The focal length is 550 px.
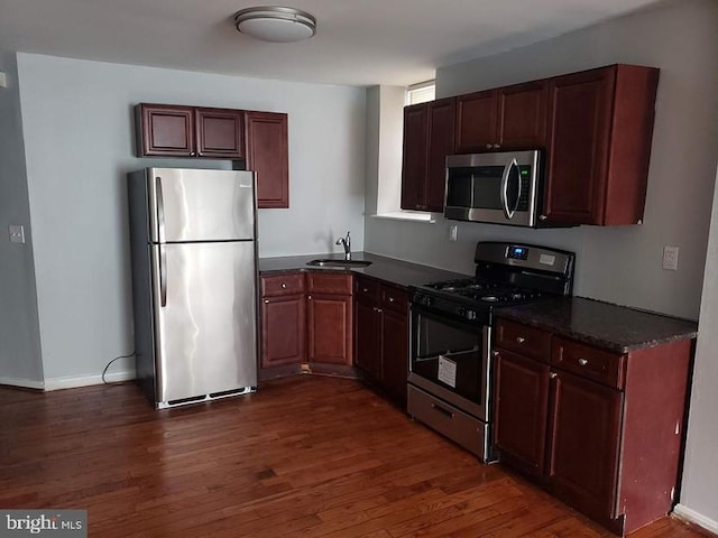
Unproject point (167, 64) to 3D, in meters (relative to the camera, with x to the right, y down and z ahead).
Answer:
(-1.38, -1.47, 3.97)

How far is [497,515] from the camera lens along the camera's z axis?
8.43 ft

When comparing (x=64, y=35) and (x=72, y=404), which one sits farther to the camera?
(x=72, y=404)

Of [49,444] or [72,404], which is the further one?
[72,404]

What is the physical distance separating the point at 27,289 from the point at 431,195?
2.98m

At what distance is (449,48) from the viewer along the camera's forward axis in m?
3.49

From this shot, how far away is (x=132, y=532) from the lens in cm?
240

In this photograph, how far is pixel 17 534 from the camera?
2418 millimetres

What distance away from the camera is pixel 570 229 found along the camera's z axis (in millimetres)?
3137

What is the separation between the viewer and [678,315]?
104 inches

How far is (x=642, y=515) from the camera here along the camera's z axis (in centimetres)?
247

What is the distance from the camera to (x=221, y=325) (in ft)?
12.6

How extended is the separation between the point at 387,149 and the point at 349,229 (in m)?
0.80

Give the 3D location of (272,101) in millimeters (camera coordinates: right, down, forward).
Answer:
(-718, -1385, 4559)

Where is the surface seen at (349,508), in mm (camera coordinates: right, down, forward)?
(-45, 1134, 2613)

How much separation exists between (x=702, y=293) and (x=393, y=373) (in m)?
1.96

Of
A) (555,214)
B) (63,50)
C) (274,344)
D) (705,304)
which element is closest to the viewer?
(705,304)

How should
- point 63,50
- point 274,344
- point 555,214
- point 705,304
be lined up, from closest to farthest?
point 705,304, point 555,214, point 63,50, point 274,344

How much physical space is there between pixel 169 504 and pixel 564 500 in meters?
1.89

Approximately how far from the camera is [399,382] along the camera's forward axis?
371 centimetres

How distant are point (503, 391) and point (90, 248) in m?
3.05

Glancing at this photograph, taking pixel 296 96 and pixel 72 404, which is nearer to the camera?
pixel 72 404

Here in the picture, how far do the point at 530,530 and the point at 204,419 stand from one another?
83.0 inches
